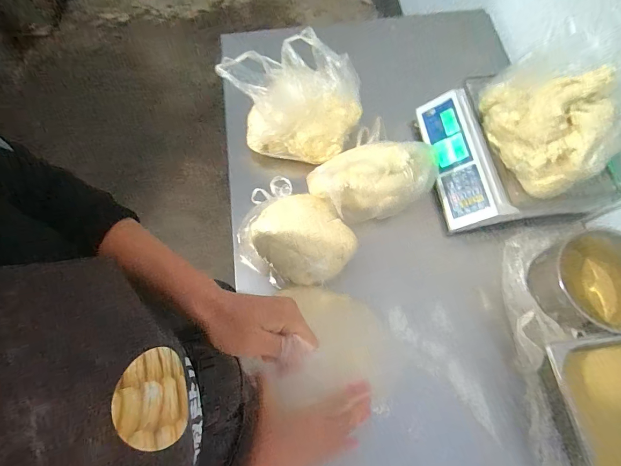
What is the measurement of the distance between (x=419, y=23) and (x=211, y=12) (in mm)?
1923

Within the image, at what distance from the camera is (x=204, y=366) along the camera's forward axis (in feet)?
1.324

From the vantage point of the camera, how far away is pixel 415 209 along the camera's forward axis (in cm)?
85.1

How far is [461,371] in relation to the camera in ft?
2.283

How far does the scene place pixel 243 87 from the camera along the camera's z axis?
759 millimetres

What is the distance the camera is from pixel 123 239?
0.375 metres

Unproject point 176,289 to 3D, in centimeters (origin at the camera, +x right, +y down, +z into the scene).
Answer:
(-14.5, 6.1, 36.8)

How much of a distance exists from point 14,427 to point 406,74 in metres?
1.288

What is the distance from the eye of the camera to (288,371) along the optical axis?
0.483m

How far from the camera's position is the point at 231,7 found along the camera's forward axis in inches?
94.06

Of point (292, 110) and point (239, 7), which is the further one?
point (239, 7)

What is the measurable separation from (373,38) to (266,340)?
1.117 meters

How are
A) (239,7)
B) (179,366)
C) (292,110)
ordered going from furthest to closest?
(239,7), (292,110), (179,366)

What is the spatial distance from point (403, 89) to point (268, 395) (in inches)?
43.64

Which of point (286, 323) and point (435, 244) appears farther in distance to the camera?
point (435, 244)

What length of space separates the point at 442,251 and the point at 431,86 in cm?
66.7

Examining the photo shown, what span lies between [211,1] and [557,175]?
257.6cm

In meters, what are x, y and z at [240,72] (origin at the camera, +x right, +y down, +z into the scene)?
(-0.165, -0.374, 0.806)

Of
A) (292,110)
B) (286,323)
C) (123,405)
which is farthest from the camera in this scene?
(292,110)

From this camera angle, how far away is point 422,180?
30.64 inches

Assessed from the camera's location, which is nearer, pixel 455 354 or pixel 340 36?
pixel 455 354

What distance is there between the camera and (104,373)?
260mm

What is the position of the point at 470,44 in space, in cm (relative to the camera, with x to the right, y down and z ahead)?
(49.0, -57.9, 110.0)
